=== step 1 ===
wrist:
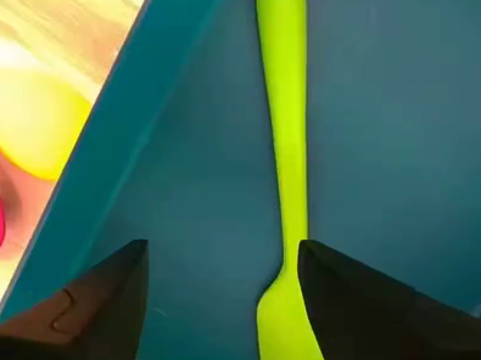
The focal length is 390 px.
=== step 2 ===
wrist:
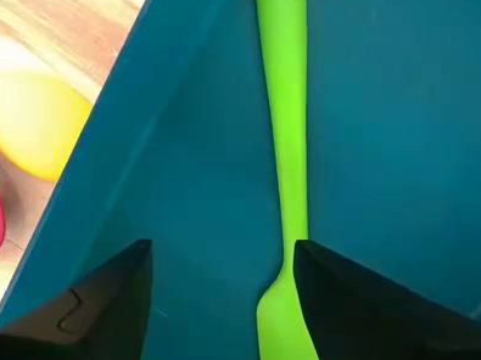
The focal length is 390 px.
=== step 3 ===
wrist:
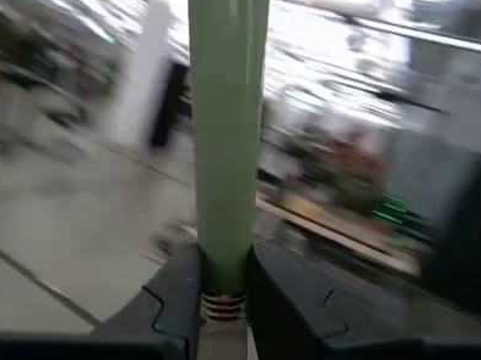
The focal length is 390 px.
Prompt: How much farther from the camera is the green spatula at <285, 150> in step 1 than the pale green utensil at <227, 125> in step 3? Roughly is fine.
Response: 0.08m

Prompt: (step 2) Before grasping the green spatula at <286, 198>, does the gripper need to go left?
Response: no

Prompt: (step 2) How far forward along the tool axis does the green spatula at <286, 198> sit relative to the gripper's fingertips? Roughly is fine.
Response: 0.06m

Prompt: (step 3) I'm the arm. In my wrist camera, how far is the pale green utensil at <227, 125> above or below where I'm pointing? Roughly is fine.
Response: up 0.04m

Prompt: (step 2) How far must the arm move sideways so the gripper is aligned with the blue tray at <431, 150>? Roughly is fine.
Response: right 0.09m

